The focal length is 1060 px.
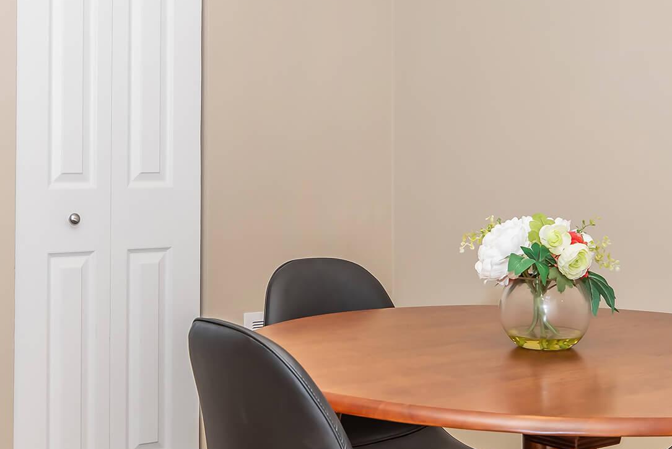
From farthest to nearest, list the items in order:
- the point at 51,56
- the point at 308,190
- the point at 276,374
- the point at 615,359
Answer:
the point at 308,190 → the point at 51,56 → the point at 615,359 → the point at 276,374

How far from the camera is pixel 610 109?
3.12 m

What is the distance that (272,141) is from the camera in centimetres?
356

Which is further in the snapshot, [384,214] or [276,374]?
[384,214]

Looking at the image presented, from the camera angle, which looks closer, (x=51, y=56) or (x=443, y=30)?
(x=51, y=56)

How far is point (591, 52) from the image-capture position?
3.18m

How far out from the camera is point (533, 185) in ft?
11.0

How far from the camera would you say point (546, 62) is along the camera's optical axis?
3.31m

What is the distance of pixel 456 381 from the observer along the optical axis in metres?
1.64

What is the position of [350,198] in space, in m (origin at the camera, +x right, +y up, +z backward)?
(0.05, 0.09, -3.77)

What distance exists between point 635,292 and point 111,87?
166 centimetres

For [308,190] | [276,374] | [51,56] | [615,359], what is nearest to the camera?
[276,374]

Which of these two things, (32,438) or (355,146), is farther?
(355,146)

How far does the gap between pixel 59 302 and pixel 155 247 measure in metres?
0.35

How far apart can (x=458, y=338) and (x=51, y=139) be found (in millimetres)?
1559

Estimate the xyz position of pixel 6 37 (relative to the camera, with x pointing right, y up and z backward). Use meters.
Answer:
(-0.92, 0.52, -2.97)

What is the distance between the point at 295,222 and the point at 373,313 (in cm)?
127

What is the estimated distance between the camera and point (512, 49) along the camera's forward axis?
11.2 ft

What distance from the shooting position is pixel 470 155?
357 centimetres

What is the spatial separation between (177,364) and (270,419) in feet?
6.38

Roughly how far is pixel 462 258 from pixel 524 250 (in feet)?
5.67

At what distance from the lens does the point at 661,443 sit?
3046 millimetres

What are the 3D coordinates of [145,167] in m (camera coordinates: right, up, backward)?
(-0.59, 0.18, -3.29)
